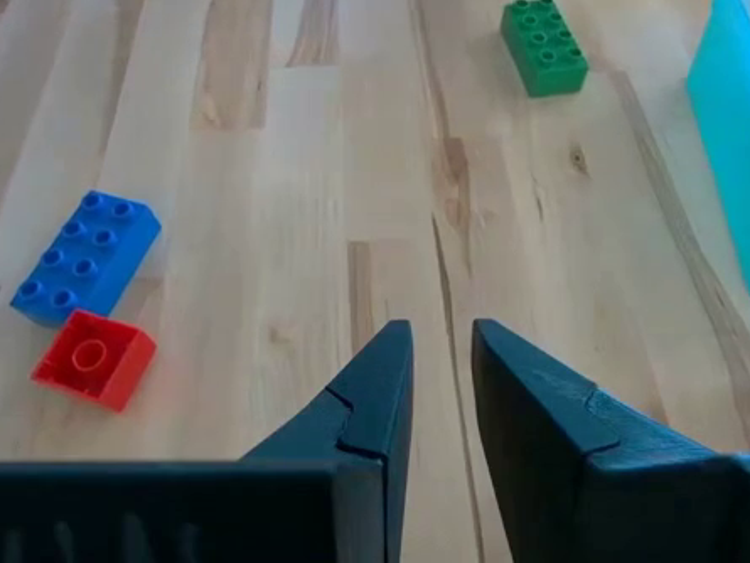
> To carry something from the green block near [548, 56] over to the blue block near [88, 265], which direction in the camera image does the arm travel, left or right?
Left.
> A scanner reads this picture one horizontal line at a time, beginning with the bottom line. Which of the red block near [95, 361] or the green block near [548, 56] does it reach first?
The red block.
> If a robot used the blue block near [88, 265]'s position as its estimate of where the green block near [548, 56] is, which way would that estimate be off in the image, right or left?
Left.
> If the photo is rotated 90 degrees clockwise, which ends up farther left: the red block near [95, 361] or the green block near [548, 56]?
The red block.
